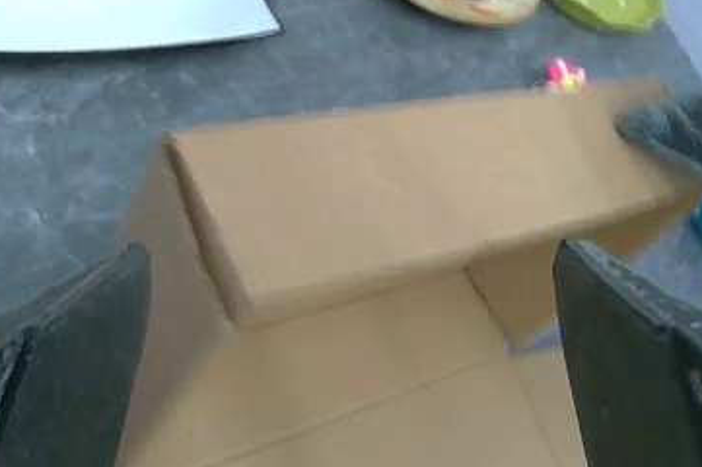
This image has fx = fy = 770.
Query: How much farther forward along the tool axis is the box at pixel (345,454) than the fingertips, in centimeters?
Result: Around 5.3 centimeters
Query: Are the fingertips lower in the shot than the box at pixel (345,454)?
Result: No
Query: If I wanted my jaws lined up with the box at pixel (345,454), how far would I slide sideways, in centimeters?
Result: Left by 0.5 centimeters
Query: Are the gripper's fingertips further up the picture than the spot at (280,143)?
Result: No
